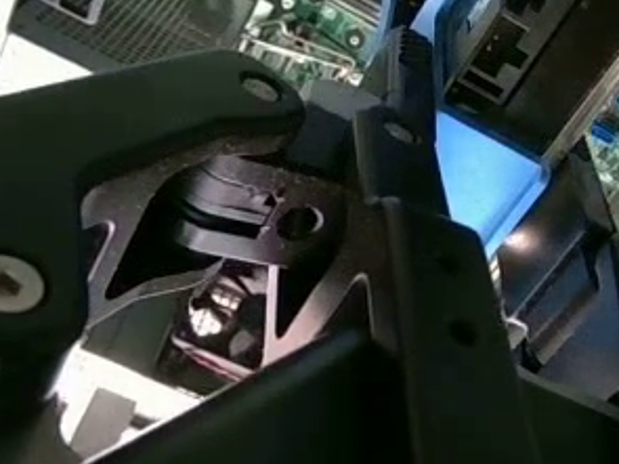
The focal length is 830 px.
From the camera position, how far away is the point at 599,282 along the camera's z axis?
0.12 m

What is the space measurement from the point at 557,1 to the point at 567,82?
14 millimetres

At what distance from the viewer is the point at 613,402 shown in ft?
0.34

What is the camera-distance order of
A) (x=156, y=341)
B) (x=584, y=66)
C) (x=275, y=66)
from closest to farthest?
(x=584, y=66), (x=156, y=341), (x=275, y=66)

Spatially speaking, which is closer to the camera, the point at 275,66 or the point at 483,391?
the point at 483,391

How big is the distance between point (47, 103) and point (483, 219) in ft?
0.25

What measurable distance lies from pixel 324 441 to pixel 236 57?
0.06 m

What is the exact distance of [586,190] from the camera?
0.14 m

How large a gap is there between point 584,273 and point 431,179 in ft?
0.10

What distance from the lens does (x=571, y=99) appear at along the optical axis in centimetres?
13.8

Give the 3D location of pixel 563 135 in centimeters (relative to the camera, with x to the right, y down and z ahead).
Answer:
(4.4, -1.7, 14.1)

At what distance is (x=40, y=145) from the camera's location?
0.283 feet

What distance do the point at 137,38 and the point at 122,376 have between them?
0.17 m

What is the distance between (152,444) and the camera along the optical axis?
70mm

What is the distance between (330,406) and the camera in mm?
79

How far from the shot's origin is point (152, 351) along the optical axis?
450 millimetres

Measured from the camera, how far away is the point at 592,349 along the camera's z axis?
11.4cm

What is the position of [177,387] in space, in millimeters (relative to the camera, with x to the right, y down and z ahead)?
(-66, 79, 442)

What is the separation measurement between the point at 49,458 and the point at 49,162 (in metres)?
0.03

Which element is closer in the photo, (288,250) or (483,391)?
(483,391)

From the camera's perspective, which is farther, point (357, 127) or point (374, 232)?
point (357, 127)

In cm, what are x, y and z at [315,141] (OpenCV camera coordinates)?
(0.1, -1.3, 11.8)

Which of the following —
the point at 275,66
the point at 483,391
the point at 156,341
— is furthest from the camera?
the point at 275,66
